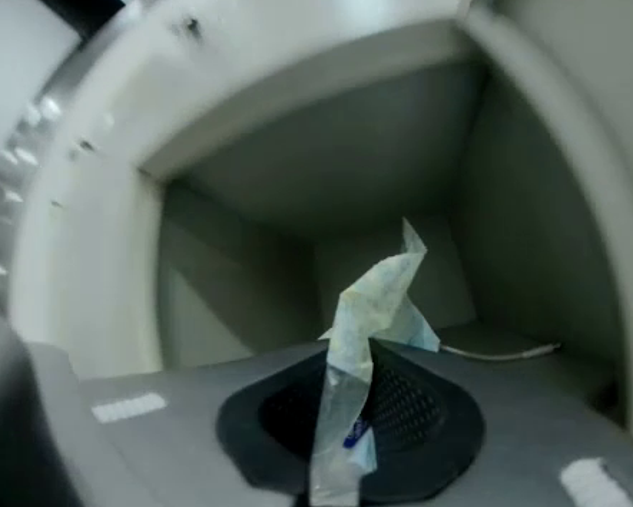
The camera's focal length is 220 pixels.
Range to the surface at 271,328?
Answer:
~26.7 cm
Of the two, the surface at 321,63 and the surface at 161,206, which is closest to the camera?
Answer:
The surface at 321,63
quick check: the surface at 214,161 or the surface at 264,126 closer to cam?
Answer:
The surface at 264,126
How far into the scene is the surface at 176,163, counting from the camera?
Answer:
~13.8 cm
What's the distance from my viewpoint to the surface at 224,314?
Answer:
~20.5 cm
